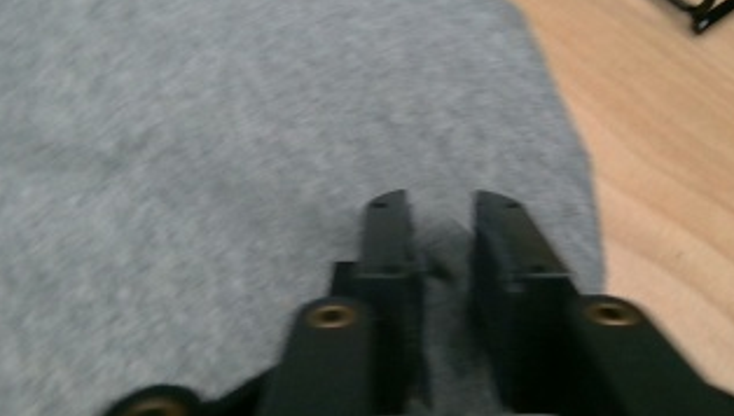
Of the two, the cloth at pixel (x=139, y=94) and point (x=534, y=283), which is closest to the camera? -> Point (x=534, y=283) is closest.
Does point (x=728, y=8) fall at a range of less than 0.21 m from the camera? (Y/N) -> Y.
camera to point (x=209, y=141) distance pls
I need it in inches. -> The depth is 4.2 in.
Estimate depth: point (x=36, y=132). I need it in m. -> Depth: 0.110 m.
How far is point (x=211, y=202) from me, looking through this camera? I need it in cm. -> The camera is 9.9 cm from point (x=211, y=202).
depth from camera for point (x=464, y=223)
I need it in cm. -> I'd estimate 9.5 cm.
